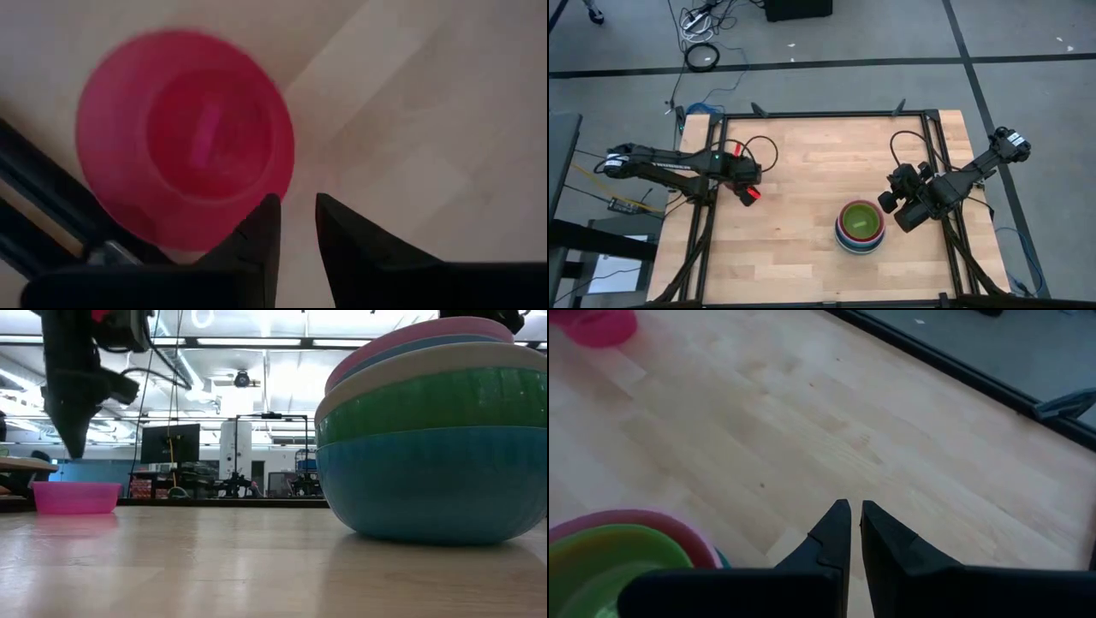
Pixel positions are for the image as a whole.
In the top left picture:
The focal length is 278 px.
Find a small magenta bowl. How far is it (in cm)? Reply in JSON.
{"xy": [184, 138], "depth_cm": 19.3}
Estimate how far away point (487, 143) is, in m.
0.183
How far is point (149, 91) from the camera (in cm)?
18.9
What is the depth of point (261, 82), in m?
0.184
